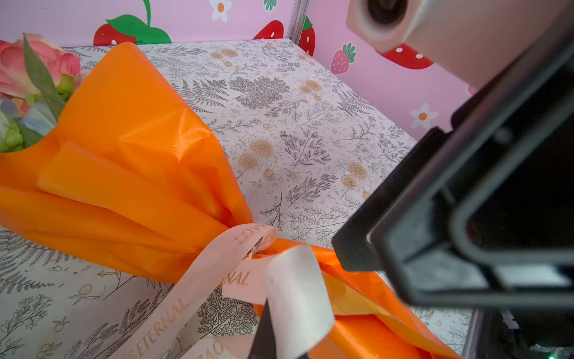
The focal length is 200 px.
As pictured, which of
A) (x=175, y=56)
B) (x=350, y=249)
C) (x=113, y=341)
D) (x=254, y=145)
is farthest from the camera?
(x=175, y=56)

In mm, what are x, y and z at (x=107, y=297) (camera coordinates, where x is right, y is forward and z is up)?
(-157, 184, -93)

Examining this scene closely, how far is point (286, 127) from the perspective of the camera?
1.281 ft

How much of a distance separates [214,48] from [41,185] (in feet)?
1.574

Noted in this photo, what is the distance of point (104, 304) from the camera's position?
0.592 feet

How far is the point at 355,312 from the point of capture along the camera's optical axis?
119mm

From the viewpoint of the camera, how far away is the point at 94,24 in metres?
0.382

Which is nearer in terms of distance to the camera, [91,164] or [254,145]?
[91,164]

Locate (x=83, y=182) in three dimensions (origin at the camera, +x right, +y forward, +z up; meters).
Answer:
(-0.130, 0.134, 0.004)

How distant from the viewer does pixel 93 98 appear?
0.584 feet

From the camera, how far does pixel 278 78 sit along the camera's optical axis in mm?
488

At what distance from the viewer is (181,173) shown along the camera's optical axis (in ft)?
0.641

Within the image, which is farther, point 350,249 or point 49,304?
point 49,304

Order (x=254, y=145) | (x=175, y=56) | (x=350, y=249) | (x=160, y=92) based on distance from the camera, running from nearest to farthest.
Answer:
(x=350, y=249)
(x=160, y=92)
(x=254, y=145)
(x=175, y=56)

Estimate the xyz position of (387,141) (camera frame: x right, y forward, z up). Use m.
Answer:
(0.254, 0.461, 0.099)

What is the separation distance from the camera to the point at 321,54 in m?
0.664

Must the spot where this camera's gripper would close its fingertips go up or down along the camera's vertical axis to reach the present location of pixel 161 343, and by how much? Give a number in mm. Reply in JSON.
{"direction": "down", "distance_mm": 64}

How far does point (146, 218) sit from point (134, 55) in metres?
0.173

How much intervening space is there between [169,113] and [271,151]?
172 mm

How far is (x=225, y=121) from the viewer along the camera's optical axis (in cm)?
35.4

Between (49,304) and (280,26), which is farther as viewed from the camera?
(280,26)

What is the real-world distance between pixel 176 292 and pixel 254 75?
0.450m

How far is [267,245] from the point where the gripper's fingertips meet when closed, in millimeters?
90

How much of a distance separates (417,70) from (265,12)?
0.445m

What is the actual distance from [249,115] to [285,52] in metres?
0.330

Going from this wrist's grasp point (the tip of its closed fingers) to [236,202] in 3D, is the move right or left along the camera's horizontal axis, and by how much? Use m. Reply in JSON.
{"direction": "left", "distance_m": 0.040}

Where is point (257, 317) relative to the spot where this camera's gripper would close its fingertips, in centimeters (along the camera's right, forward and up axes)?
(-2.0, 11.1, -7.3)
